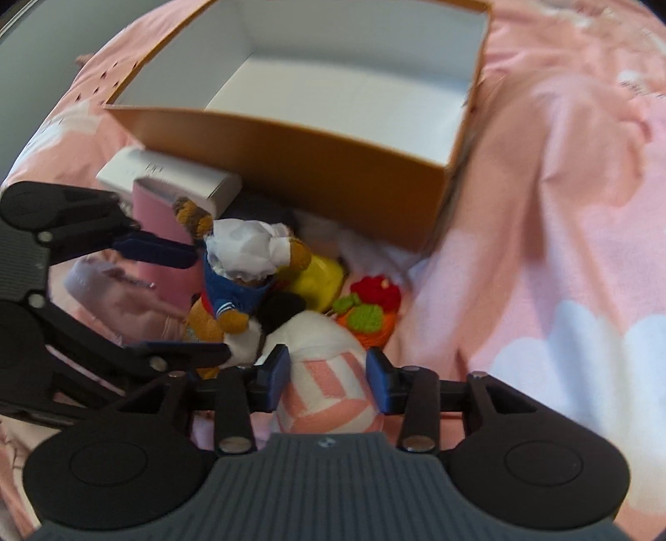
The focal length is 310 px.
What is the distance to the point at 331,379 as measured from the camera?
124 mm

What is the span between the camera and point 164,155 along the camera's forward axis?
24.4 cm

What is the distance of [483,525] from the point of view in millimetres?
33

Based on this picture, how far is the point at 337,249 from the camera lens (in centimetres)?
24.8

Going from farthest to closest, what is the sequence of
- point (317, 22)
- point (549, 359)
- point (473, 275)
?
point (317, 22), point (473, 275), point (549, 359)

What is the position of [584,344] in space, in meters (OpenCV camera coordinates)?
(0.115, 0.029, 0.102)

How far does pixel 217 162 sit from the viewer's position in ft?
0.72

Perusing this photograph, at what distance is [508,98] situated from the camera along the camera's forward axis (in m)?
0.16

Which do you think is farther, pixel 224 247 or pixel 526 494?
pixel 224 247

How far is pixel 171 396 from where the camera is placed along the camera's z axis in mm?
73

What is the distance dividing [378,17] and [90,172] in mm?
360

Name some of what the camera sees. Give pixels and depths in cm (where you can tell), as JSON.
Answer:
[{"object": "brown toy", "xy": [233, 283], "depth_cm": 15.2}, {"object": "pink-and-white striped plush", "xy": [325, 400], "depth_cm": 12.0}, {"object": "yellow plush", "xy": [321, 275], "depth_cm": 22.6}, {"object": "pink pouch", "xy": [121, 300]}, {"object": "pink bedspread", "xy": [541, 208], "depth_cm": 14.5}]

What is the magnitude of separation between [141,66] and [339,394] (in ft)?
1.08

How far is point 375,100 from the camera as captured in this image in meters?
0.28

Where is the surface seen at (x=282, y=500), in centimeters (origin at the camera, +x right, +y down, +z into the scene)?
(-0.7, 3.6, 4.1)

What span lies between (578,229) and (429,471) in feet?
0.53

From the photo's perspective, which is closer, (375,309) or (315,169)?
(315,169)

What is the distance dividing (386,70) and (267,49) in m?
0.14
